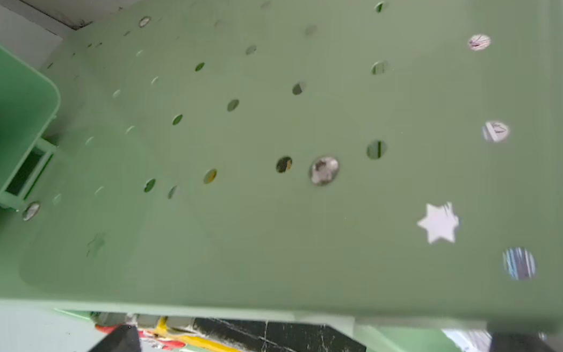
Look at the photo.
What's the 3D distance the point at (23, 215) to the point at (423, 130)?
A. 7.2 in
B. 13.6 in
A
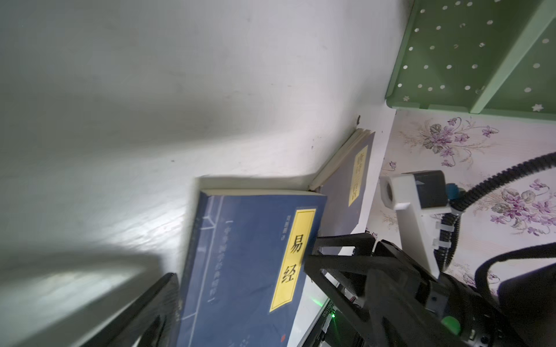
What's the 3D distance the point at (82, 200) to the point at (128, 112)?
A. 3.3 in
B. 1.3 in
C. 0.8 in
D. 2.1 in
B
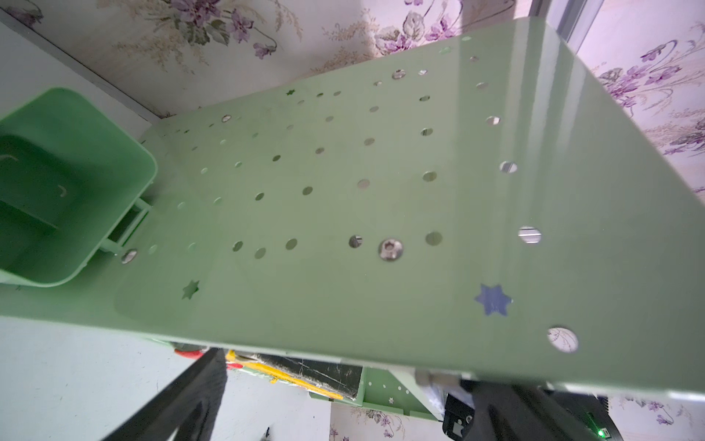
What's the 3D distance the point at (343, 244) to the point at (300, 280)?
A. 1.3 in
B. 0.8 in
B
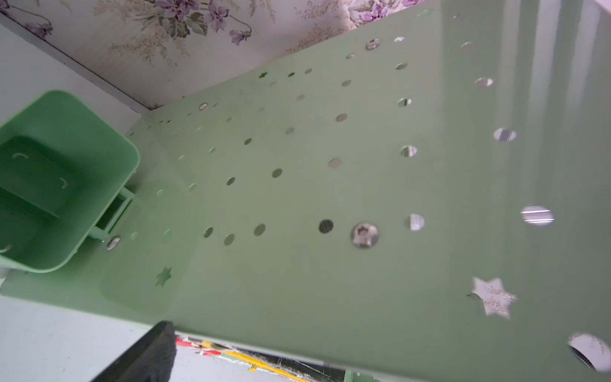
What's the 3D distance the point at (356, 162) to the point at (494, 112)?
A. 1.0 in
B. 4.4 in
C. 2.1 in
C
